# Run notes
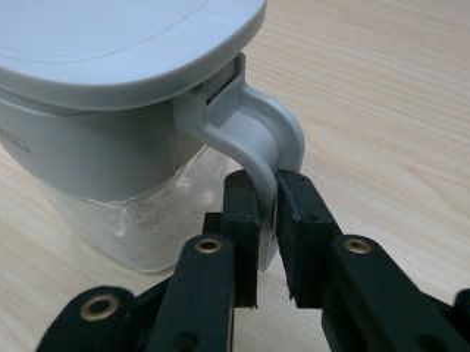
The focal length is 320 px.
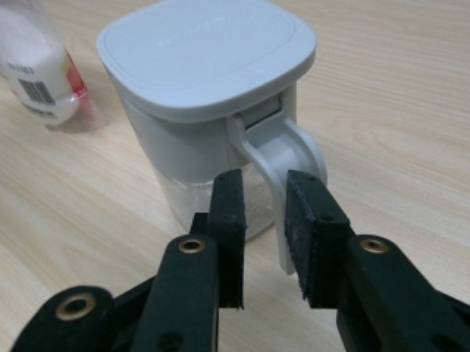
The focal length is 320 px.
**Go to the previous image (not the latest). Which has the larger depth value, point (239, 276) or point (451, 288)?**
point (451, 288)

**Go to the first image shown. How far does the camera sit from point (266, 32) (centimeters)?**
28.9 centimeters

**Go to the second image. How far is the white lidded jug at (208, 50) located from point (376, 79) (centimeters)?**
21.4 centimeters

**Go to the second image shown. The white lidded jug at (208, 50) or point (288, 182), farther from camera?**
the white lidded jug at (208, 50)

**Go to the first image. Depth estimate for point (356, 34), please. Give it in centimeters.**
29.6 centimeters

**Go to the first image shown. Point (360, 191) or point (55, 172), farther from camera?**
point (360, 191)

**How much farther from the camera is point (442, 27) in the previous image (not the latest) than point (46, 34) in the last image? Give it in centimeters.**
9.5 centimeters

